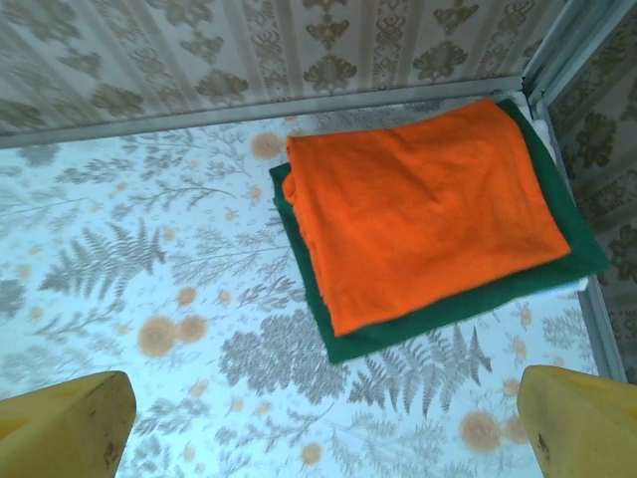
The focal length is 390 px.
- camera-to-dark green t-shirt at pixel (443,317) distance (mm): 373
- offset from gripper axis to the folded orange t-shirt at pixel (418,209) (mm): right by 94 / down by 61
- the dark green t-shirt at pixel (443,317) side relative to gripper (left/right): right
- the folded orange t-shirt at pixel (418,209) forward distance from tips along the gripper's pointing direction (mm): 281
